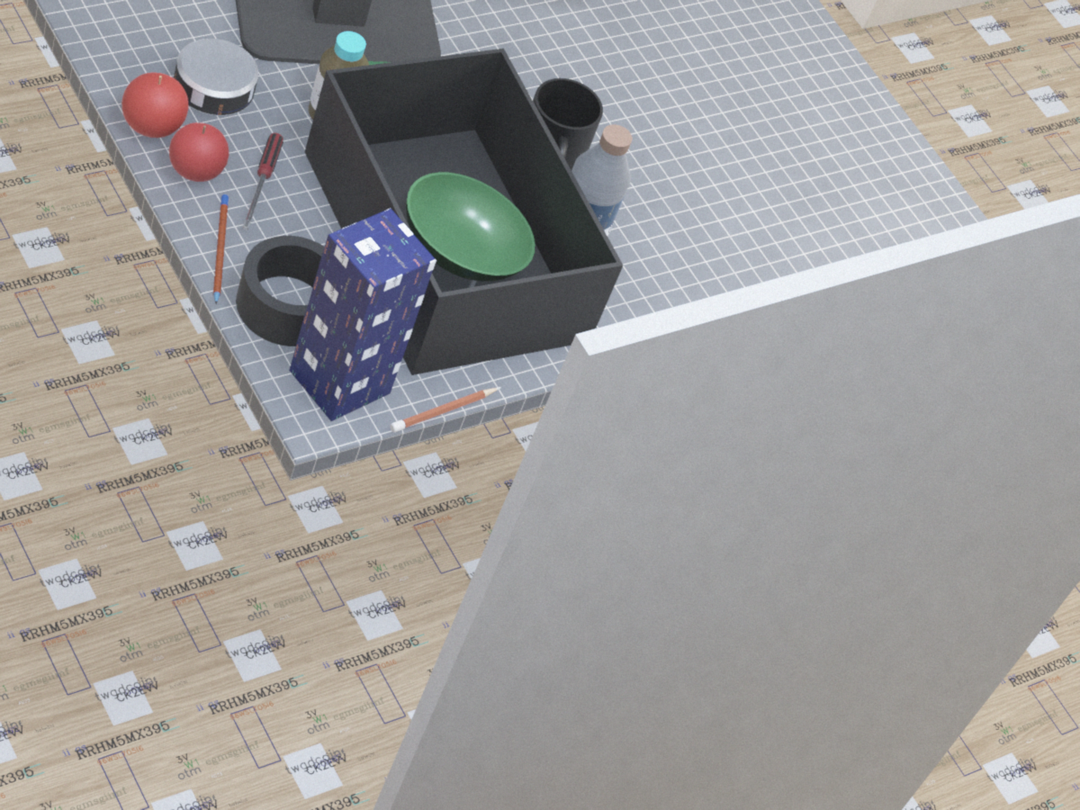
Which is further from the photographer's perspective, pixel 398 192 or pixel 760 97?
pixel 760 97

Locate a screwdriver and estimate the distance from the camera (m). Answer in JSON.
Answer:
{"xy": [265, 171], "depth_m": 2.447}

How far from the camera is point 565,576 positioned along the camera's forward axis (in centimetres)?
201.0

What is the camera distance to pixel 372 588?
3263 millimetres

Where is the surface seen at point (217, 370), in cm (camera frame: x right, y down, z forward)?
(-45.9, -4.9, 342.2)

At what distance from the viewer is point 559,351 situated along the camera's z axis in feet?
7.937

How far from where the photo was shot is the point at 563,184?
2417 mm

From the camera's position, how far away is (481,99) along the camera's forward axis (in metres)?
2.538

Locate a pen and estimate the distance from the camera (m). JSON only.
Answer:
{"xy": [220, 247], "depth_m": 2.377}

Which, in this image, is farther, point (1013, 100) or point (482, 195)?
point (1013, 100)

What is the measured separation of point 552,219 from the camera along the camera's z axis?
2454mm

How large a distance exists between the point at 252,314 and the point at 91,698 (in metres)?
0.912

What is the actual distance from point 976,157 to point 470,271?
1957 mm

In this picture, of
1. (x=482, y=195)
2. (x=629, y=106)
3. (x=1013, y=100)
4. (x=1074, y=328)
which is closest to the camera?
(x=1074, y=328)

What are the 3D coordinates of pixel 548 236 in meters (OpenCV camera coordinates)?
(0.009, -0.173, 2.467)

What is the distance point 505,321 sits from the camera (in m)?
2.342

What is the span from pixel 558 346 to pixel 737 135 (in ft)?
1.348

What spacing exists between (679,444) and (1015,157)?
7.859ft

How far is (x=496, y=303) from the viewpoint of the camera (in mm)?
2309
